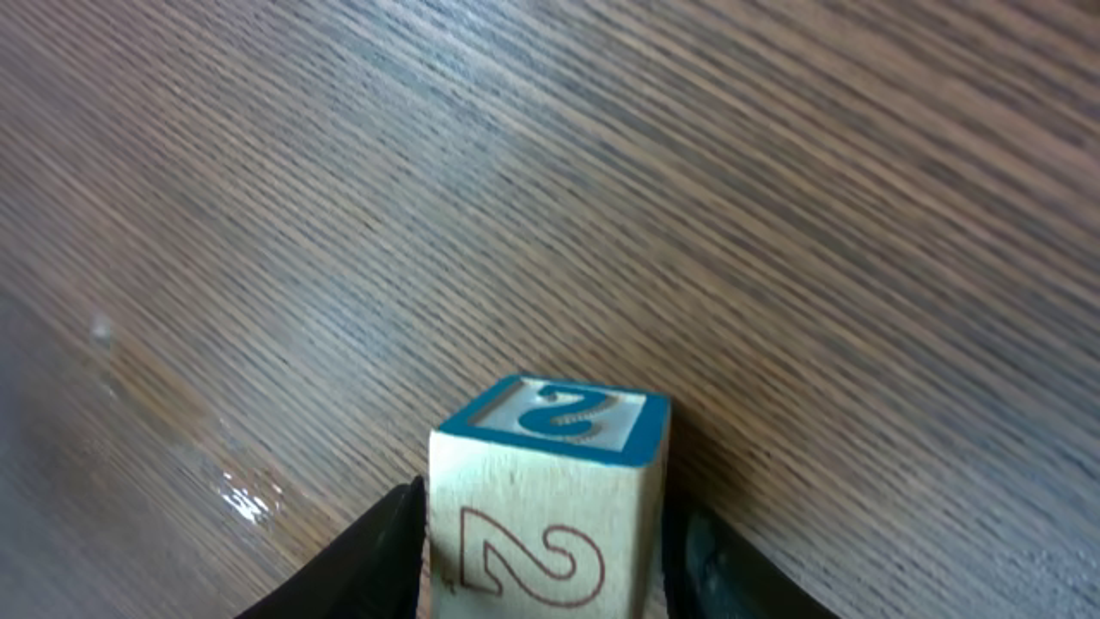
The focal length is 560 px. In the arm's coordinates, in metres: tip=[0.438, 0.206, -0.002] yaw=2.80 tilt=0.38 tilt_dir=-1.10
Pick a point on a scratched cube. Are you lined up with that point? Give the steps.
Scratched cube: pixel (547, 453)
Where the gripper would land: (543, 512)
Gap right in the image ≈ 0.007 m
Gap up in the image ≈ 0.020 m
Image right, in the arm's axes = (cos(yaw), sin(yaw)) = (cos(2.80), sin(2.80)) = (-0.942, 0.335)
Image up, in the arm's axes = (-sin(yaw), cos(yaw)) = (-0.335, -0.942)
Move = gap right × image right + gap up × image up = 0.007 × (-0.942, 0.335) + 0.020 × (-0.335, -0.942) = (-0.013, -0.016) m
Target = tip + move = (0.438, 0.206) + (-0.013, -0.016) = (0.425, 0.190) m
Distance to move = √((-0.013)² + (-0.016)²) = 0.021 m
Lined up (within 0.02 m)? 0.021 ≥ 0.02, so no
